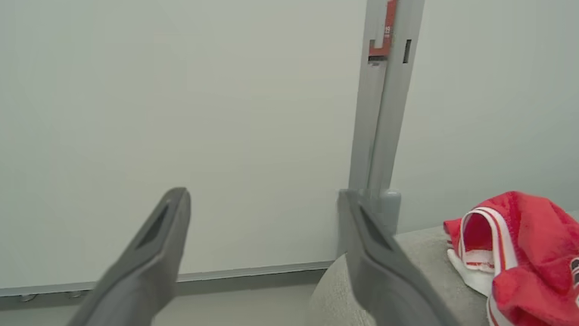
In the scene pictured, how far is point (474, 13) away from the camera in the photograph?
529mm

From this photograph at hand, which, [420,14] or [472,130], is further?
[472,130]

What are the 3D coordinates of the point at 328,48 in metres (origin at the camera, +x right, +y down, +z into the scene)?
(0.053, -0.157, 0.519)

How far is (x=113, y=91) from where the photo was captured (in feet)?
1.593

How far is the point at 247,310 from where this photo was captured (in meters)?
0.676

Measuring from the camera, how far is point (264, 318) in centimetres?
66.3

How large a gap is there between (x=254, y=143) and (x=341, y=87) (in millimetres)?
152

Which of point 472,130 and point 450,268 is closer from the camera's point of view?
point 450,268

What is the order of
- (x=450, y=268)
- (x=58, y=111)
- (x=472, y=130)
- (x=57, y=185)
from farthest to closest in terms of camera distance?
(x=472, y=130) > (x=57, y=185) > (x=58, y=111) > (x=450, y=268)

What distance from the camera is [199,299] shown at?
0.692m

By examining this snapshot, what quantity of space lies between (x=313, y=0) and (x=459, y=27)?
0.210m

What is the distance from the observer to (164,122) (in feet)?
1.709

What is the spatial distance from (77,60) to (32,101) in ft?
0.294

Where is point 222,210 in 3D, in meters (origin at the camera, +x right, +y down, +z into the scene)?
(-0.111, 0.080, 0.611)

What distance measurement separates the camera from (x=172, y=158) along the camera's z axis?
55.0cm

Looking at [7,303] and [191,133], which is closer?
[191,133]

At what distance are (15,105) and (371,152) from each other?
532mm

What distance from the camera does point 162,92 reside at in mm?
500

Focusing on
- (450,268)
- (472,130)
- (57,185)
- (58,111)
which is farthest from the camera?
(472,130)

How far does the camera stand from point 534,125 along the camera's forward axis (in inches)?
24.81

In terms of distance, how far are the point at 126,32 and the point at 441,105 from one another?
0.465 metres

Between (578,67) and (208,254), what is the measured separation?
2.163 ft

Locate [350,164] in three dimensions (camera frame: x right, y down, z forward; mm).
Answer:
(98, 3, 615)
